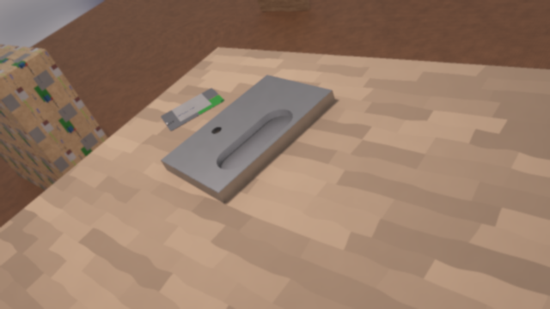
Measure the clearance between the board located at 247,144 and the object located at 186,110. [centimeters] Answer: 4.2 centimetres.
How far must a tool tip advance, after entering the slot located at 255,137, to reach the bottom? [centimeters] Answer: 1.0 centimetres.
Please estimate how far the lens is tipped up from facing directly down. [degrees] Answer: 53°.
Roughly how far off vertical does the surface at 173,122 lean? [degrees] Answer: 90°.
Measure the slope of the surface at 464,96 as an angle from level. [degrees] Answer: 0°.
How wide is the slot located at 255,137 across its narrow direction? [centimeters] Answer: 4.2 centimetres.
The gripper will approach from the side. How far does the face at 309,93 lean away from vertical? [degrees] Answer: 90°.
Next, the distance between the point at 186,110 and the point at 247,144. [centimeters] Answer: 16.2 centimetres.
